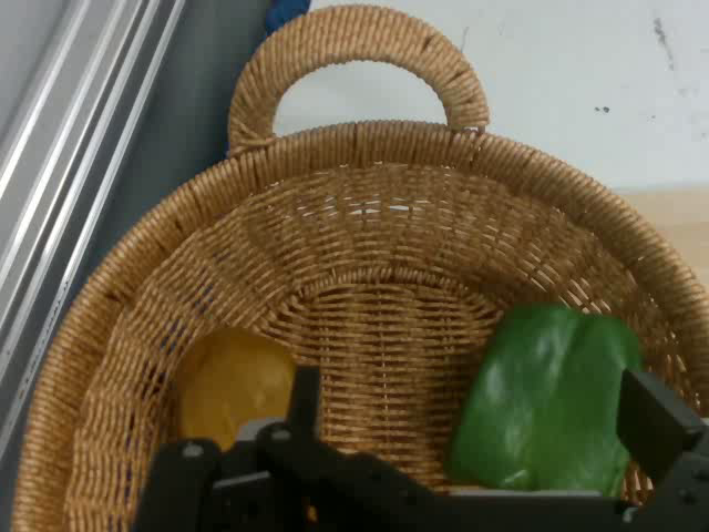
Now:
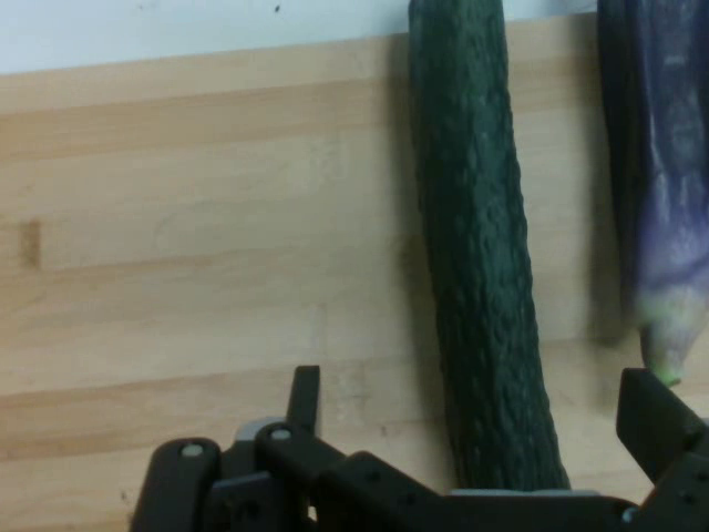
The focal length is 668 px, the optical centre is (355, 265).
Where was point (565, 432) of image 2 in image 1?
out of view
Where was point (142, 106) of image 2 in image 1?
out of view
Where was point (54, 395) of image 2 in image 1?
out of view
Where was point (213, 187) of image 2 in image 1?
out of view
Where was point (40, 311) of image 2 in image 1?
out of view
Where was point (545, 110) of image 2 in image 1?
out of view
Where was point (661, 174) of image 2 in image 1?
out of view
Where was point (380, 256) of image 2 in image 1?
out of view
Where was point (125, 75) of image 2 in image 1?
out of view
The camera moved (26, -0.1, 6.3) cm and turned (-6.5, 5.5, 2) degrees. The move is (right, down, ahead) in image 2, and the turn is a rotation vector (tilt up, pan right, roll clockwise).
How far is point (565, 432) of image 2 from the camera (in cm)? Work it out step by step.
Same point in image 1: out of view, so can't triangulate
Depth by eye: about 24.7 cm
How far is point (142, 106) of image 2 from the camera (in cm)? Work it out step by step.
Same point in image 1: out of view, so can't triangulate
Depth by eye: about 28.3 cm
